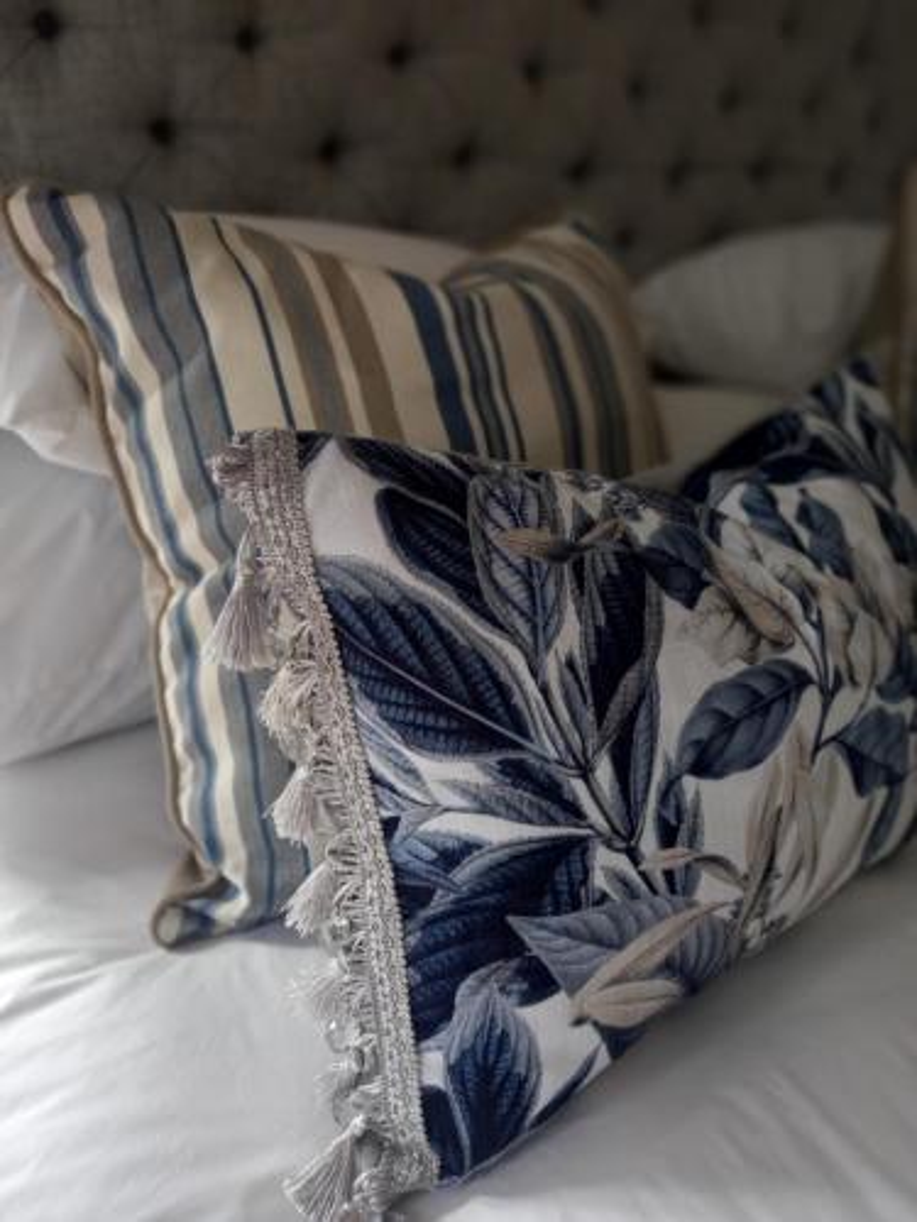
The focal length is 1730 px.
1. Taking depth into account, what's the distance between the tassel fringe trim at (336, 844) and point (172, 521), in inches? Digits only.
8.0
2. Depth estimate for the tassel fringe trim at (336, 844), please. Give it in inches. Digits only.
29.3
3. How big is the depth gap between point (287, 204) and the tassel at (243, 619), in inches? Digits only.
14.5
